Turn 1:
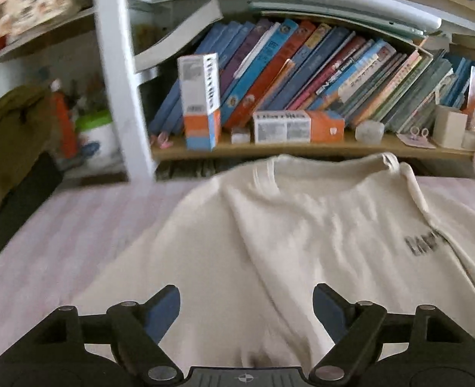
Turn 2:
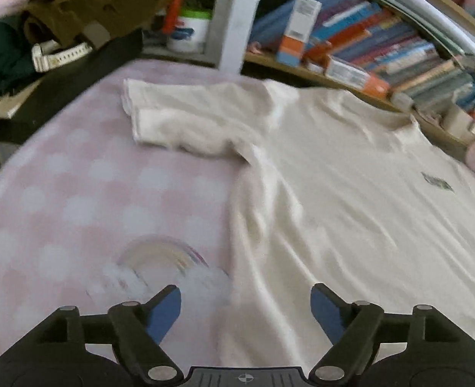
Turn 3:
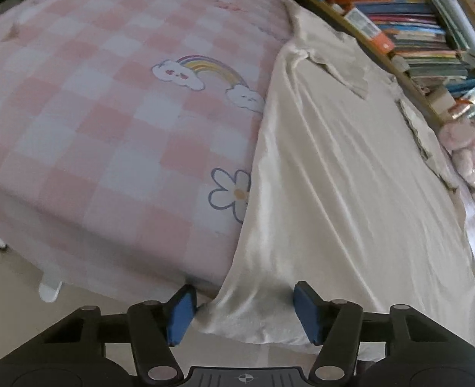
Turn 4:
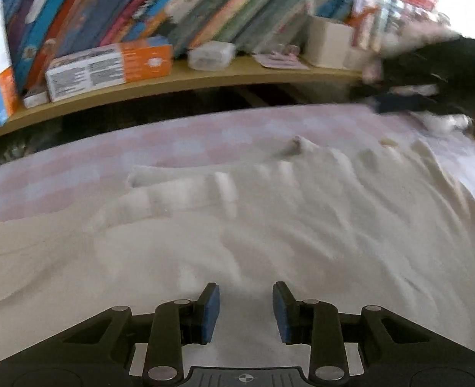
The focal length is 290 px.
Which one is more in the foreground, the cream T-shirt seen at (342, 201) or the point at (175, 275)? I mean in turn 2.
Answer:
The point at (175, 275) is closer.
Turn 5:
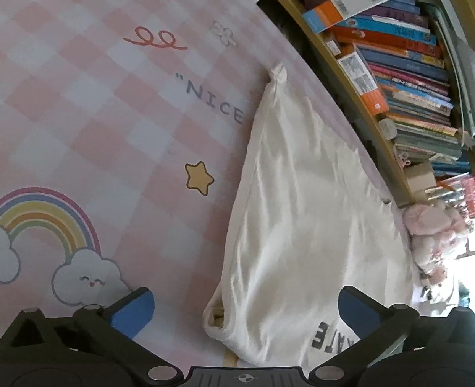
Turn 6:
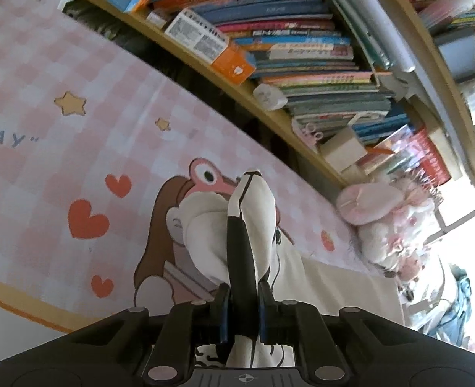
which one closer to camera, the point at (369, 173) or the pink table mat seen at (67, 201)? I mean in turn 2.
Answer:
That's the pink table mat seen at (67, 201).
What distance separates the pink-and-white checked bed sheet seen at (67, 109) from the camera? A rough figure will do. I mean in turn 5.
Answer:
Its depth is about 5 inches.
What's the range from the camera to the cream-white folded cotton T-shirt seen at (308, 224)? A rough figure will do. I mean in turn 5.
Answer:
Maybe 11 inches.
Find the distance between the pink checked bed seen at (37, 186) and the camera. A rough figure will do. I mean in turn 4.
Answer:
The depth is 9 inches.
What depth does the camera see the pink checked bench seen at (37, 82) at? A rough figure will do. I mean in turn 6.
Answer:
Estimated at 8 inches.
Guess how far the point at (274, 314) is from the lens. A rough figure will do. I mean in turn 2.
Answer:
Roughly 7 inches from the viewpoint.
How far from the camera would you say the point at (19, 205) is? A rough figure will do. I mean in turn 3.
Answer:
The point at (19, 205) sits about 4 inches away.
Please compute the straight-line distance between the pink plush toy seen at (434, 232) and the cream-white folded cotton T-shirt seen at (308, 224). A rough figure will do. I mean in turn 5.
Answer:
Close to 21 inches.
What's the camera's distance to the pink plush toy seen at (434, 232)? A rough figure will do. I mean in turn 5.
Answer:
I'd say 24 inches.
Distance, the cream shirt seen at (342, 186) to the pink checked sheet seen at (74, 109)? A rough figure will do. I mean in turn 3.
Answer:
Approximately 8 inches.
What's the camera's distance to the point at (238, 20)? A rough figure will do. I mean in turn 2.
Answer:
Its depth is about 18 inches.
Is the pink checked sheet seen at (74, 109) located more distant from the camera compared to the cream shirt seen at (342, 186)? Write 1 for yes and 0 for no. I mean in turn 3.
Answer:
0
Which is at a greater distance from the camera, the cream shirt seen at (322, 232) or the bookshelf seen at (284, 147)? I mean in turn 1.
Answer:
I'd go with the bookshelf.
